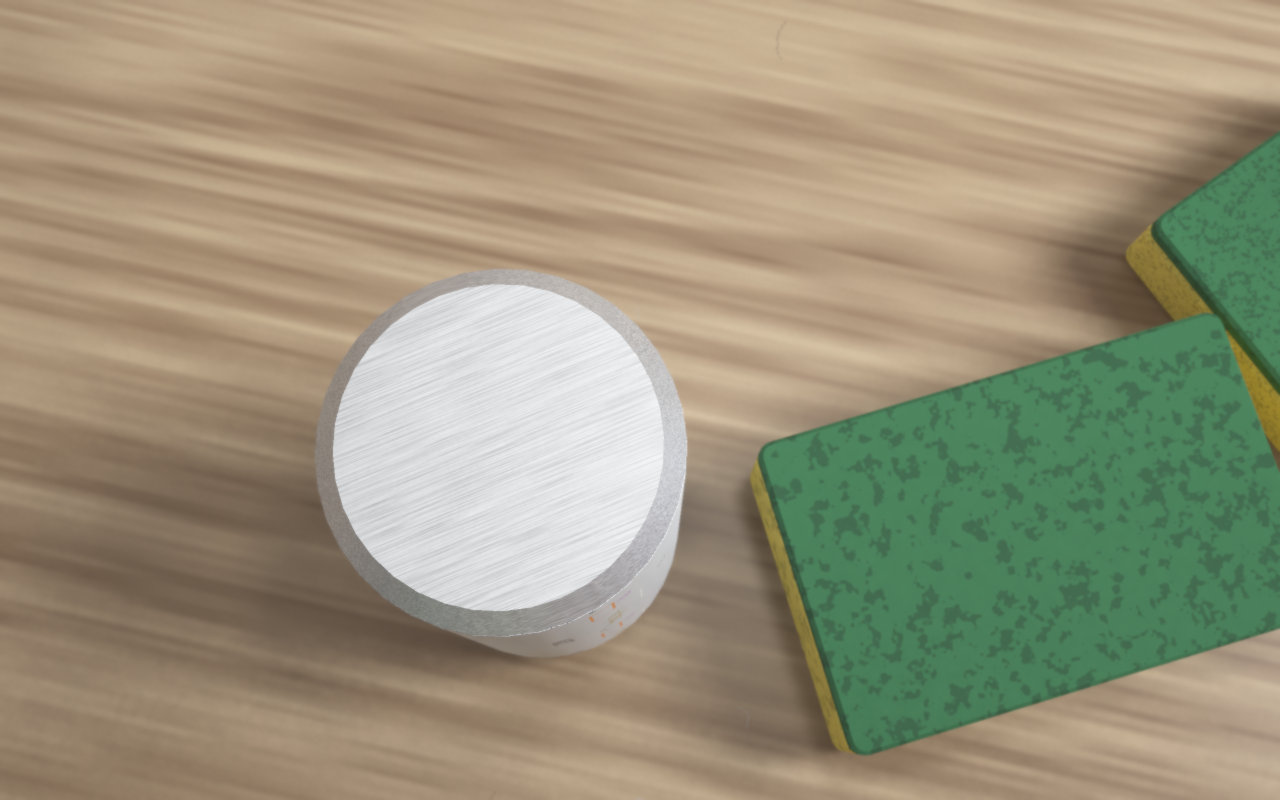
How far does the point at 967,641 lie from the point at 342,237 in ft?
0.62

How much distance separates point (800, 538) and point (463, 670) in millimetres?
93

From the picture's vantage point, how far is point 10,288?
1.336ft

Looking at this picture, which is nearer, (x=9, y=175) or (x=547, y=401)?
(x=547, y=401)

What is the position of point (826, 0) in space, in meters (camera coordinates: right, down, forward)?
(0.050, -0.107, 0.420)

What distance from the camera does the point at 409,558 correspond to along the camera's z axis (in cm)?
27.0

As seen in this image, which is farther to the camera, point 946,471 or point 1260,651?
point 1260,651

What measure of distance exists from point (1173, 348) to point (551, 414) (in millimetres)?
165

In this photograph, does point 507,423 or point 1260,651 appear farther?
point 1260,651

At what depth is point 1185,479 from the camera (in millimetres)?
357

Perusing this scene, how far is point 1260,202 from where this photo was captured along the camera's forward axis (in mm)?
380

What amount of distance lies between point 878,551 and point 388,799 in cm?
13.4

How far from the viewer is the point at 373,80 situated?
1.369 ft

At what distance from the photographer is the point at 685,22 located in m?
0.42

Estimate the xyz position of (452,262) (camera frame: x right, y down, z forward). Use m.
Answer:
(-0.049, -0.036, 0.407)

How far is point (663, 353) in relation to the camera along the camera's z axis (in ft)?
1.32

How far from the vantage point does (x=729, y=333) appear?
0.40 meters
